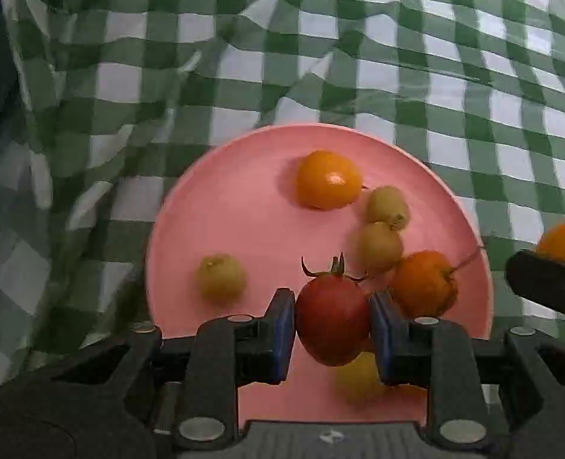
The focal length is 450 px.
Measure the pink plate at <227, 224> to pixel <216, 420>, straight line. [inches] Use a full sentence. A string stretched from the pink plate at <227, 224> to pixel <216, 420> would measure 7.9 inches.
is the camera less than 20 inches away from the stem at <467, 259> Yes.
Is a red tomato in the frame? Yes.
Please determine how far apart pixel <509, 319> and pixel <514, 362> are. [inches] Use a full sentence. Pixel <509, 319> and pixel <514, 362> sit about 8.3 inches from each other.
